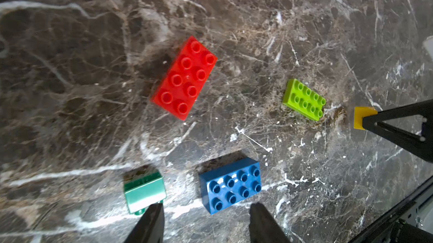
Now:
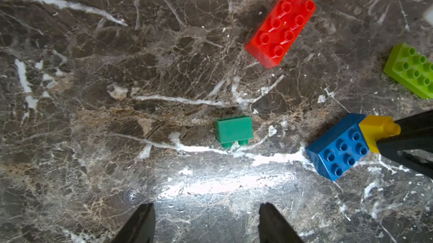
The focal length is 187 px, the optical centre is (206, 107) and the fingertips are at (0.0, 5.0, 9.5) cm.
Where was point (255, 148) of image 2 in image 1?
[173, 201]
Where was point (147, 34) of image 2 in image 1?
[15, 102]
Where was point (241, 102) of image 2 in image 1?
[153, 158]
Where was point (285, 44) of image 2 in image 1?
[189, 100]
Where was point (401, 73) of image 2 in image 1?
[294, 104]
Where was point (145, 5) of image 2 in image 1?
[8, 66]
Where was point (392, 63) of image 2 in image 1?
[288, 95]
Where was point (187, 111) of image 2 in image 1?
[87, 183]
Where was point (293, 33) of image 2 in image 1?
[196, 87]
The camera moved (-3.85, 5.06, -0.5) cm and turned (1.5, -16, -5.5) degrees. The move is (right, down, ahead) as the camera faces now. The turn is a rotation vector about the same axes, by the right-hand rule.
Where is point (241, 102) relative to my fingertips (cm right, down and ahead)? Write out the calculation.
Same point in image 1: (153, 158)
Lens distortion: small
Corrected for the turn = (153, 158) rotated by (-1.5, 16, 5.5) degrees = (202, 158)
Disparity in y = 158 − 102 = 56 px
Pixels from centre = 158 − 107 = 51 px
Depth = (focal length × move down − pixels from centre × move ahead) ÷ disparity = (187 × 5.06 − 51 × (-0.5)) ÷ 56 = (946.22 − (-25.5)) ÷ 56 = 971.72 ÷ 56 = 17.4 cm
Right of the camera = (x − centre x) × depth ÷ focal length = (241 − 206) × 17.4 ÷ 187 = 3.3 cm
Down from the camera = (y − centre y) × depth ÷ focal length = (102 − 107) × 17.4 ÷ 187 = -0.5 cm
Offset = (right, down, depth) − fingertips = (3.3, -0.5, 17.4) − (0.0, 5.0, 9.5) = (3.3, -5.5, 7.9) cm
Between the fingers? no
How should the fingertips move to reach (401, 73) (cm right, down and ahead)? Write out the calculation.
Same point in image 1: (294, 104)
Lens distortion: small
Corrected for the turn = (294, 104) rotated by (-1.5, 16, 5.5) degrees = (369, 122)
Disparity in y = 122 − 73 = 49 px
Pixels from centre = 122 − 107 = 15 px
Depth = (focal length × move down − pixels from centre × move ahead) ÷ disparity = (187 × 5.06 − 15 × (-0.5)) ÷ 49 = (946.22 − (-7.5)) ÷ 49 = 953.72 ÷ 49 = 19.5 cm
Right of the camera ≈ 20.5 cm
Down from the camera ≈ -3.4 cm
Offset = (right, down, depth) − fingertips = (20.5, -3.4, 19.5) − (0.0, 5.0, 9.5) = (20.5, -8.4, 10.0) cm
Between the fingers? no
